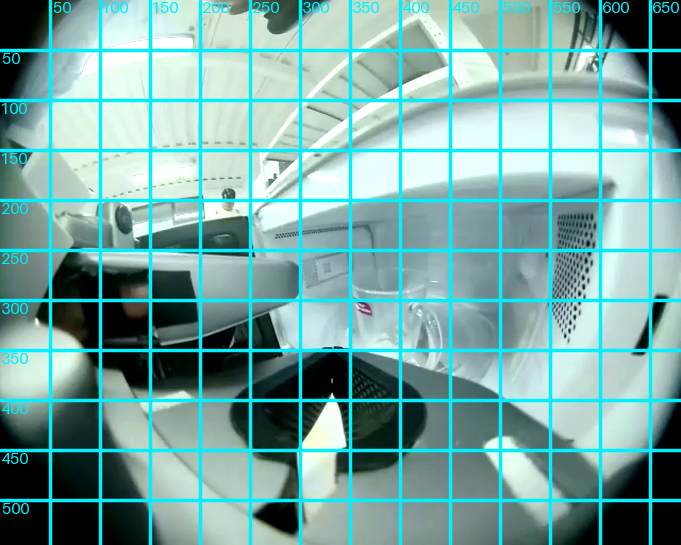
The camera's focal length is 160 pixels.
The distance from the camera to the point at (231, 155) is 8 feet.
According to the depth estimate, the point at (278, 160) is 5 feet from the camera.
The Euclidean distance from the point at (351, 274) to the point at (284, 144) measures 5 feet.
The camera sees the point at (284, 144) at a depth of 4 feet.
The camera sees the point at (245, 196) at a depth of 13 feet.
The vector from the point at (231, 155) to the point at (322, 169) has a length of 12 feet.
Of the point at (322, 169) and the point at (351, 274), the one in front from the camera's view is the point at (322, 169).
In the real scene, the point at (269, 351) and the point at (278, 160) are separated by 7 feet, point to point.
